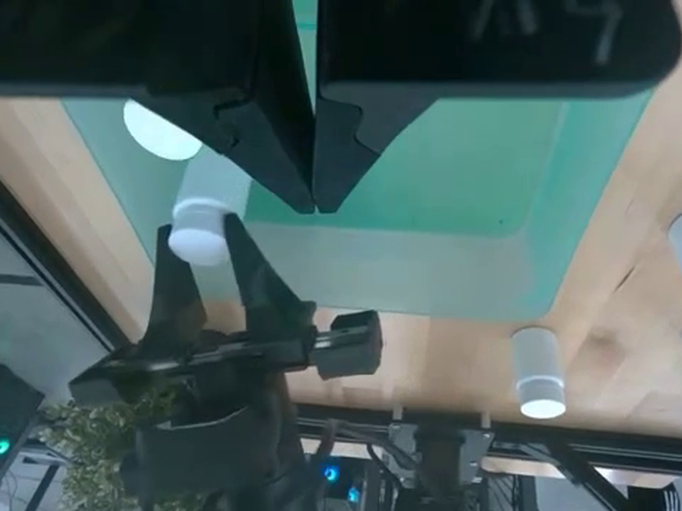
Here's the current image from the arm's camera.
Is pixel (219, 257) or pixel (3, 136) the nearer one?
Pixel (219, 257).

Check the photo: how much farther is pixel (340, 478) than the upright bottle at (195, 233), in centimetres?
~217.6 cm.

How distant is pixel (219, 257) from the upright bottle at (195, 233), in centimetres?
~2.2 cm.

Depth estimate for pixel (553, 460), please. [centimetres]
~54.0 cm.

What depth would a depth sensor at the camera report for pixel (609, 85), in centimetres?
~3.4 cm.

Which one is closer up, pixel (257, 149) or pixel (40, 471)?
Pixel (257, 149).

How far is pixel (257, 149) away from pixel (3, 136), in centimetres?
~34.2 cm.

